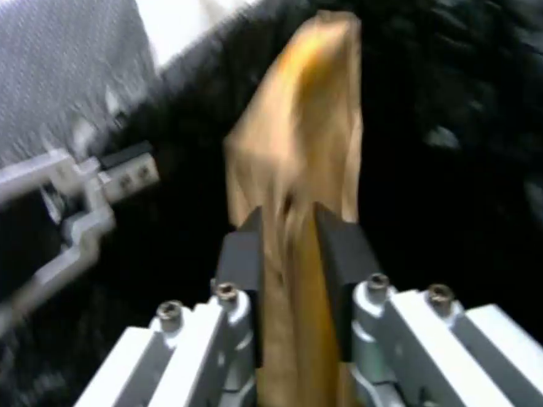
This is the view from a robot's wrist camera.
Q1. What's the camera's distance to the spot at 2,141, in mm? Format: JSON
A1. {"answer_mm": 362}

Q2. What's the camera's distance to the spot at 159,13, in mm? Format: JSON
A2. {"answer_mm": 404}

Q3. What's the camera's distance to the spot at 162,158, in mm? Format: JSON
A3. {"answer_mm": 192}

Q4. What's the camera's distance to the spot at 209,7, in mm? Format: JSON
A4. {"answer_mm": 429}

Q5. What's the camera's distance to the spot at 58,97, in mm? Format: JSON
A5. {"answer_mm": 375}

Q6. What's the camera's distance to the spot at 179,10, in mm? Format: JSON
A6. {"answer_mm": 414}

